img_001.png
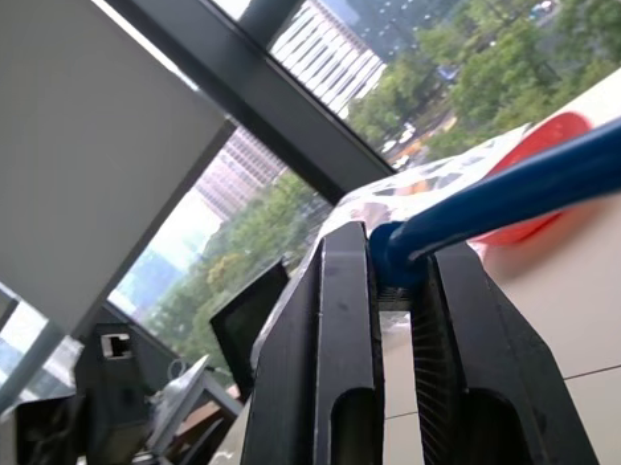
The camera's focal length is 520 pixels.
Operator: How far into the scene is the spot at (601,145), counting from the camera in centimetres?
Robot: 4.9 cm.
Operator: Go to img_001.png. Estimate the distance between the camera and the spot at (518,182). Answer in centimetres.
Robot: 5.6 cm.
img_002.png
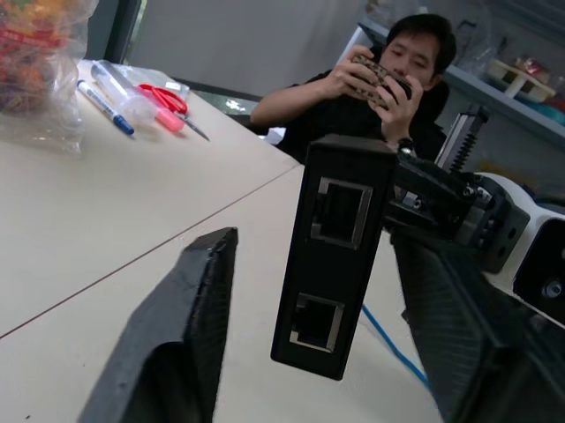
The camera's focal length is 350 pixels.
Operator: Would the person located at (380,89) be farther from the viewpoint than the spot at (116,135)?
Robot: Yes.
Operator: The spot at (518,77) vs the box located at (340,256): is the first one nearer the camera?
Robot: No.
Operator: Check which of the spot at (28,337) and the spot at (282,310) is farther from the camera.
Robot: The spot at (28,337).
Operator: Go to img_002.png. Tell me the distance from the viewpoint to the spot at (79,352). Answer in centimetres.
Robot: 19.9 cm.
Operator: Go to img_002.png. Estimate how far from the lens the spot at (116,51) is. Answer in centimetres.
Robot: 81.8 cm.
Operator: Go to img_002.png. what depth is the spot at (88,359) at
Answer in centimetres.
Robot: 19.8 cm.
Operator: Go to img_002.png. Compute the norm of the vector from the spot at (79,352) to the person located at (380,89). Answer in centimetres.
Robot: 68.6 cm.
